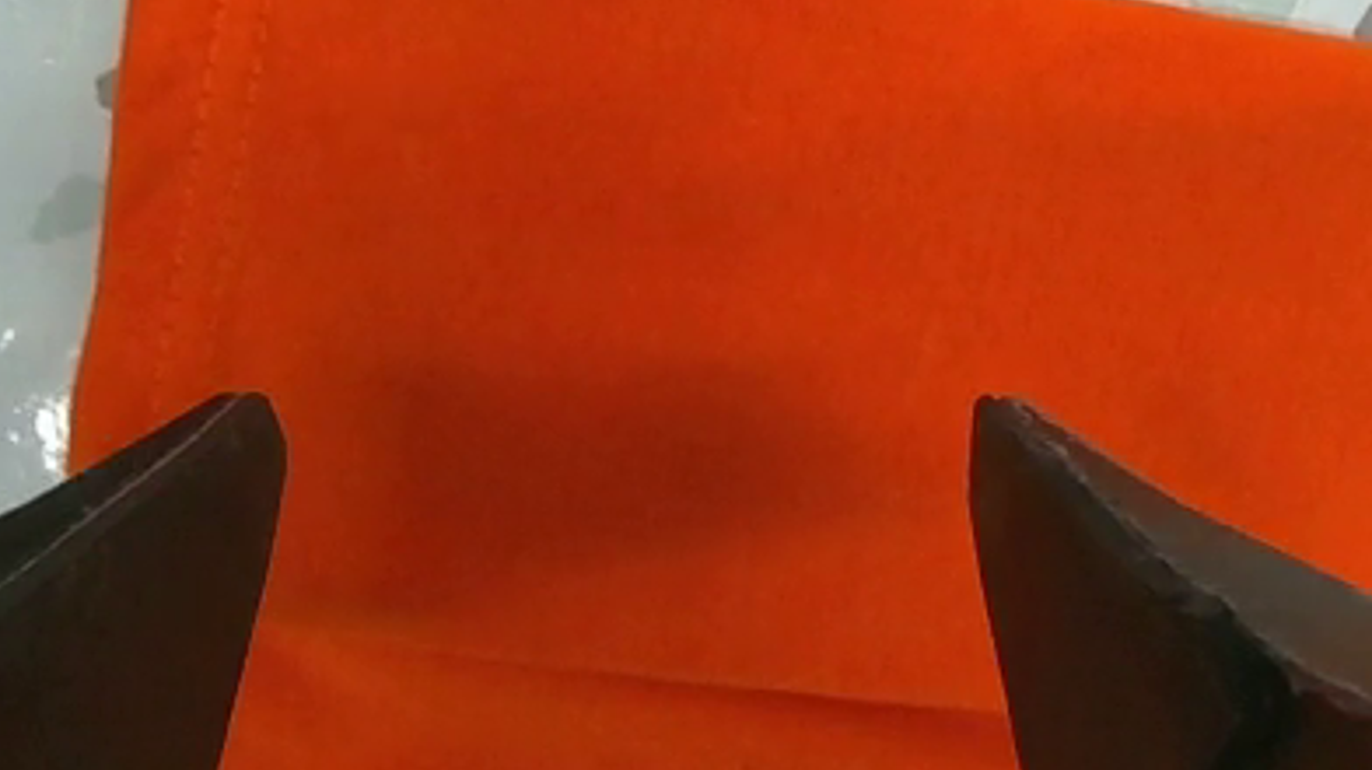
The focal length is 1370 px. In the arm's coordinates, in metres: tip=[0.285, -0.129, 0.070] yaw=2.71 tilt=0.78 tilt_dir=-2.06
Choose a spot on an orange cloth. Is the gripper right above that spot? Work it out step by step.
Orange cloth: pixel (621, 232)
Going straight down, the gripper lands at: (614, 351)
Offset right in the image ≈ 0.001 m
Offset up in the image ≈ 0.017 m
Image right, in the arm's axes = (cos(yaw), sin(yaw)) = (cos(2.71), sin(2.71)) = (-0.908, 0.418)
Image up, in the arm's axes = (-sin(yaw), cos(yaw)) = (-0.418, -0.908)
Move = offset right · image right + offset up · image up = 0.001 · (-0.908, 0.418) + 0.017 · (-0.418, -0.908) = (-0.008, -0.015) m
Goal = tip + move = (0.285, -0.129) + (-0.008, -0.015) = (0.277, -0.144) m
Length of the move = √((-0.008)² + (-0.015)²) = 0.017 m
Lined up (within 0.02 m)? 0.017 < 0.02, so yes
